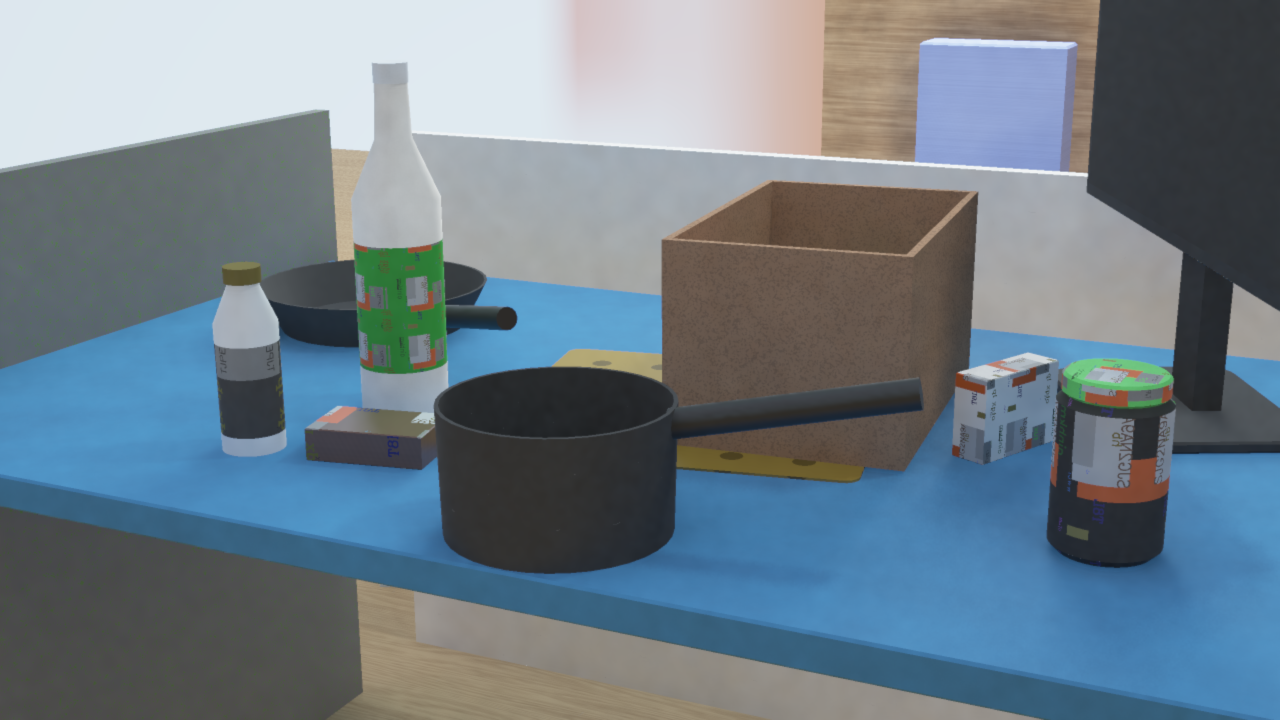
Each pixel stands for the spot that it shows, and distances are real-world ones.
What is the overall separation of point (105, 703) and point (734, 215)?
88.0cm

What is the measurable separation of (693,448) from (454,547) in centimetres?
27.0

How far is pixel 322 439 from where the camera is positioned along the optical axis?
50.32 inches

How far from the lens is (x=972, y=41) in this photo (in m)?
2.819

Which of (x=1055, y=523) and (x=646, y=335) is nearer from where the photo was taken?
(x=1055, y=523)

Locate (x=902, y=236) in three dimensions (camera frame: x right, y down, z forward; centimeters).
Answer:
(24.5, -11.5, 150.1)

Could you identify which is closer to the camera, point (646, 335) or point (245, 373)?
point (245, 373)

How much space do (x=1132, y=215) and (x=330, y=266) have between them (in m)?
0.854

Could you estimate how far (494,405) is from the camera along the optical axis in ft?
3.901

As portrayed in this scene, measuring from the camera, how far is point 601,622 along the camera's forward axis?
104.6 cm

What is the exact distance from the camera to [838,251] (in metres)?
1.223

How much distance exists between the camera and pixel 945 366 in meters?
1.388

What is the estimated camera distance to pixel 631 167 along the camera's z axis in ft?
6.535

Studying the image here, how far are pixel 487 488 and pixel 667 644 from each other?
1.132 metres

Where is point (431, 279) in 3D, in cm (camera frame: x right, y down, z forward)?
(-17.8, -6.9, 137.3)

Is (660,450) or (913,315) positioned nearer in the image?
(660,450)

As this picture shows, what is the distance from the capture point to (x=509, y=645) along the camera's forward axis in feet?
7.419
